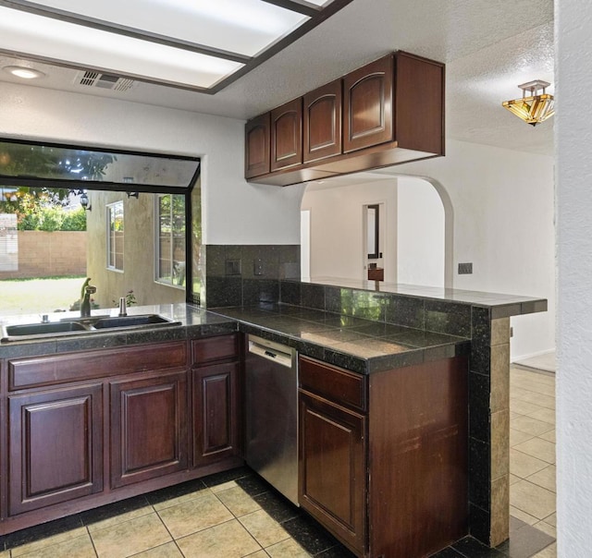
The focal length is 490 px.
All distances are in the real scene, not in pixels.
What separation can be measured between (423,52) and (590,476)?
218 cm

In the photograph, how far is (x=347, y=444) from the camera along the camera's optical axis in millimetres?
2002

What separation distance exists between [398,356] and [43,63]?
2.06 m

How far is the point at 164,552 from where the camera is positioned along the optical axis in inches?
83.3

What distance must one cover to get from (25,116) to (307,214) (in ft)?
18.4

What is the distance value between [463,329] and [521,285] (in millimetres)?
3542

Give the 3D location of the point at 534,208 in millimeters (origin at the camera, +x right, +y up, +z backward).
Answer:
(2636, 783, -5418)

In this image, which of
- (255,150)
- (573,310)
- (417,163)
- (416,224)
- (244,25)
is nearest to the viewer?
(573,310)

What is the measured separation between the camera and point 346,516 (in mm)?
2018

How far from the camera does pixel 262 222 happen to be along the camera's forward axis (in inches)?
138

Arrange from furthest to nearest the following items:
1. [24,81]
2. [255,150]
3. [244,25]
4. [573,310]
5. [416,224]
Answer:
[416,224] → [255,150] → [24,81] → [244,25] → [573,310]

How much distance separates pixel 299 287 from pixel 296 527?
152cm

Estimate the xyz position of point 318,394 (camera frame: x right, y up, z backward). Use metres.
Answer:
(0.10, -0.51, -2.16)

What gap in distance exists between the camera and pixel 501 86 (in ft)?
9.81

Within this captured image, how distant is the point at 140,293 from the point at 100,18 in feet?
8.92

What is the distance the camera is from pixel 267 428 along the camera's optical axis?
8.48ft

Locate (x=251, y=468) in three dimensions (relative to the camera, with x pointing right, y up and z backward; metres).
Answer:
(-0.26, -1.11, -2.87)

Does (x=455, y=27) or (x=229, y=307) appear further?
(x=229, y=307)

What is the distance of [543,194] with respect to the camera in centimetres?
552

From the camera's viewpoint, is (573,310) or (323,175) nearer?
(573,310)

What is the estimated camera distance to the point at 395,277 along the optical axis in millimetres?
6168

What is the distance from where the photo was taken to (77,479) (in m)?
2.36

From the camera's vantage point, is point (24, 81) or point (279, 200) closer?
point (24, 81)
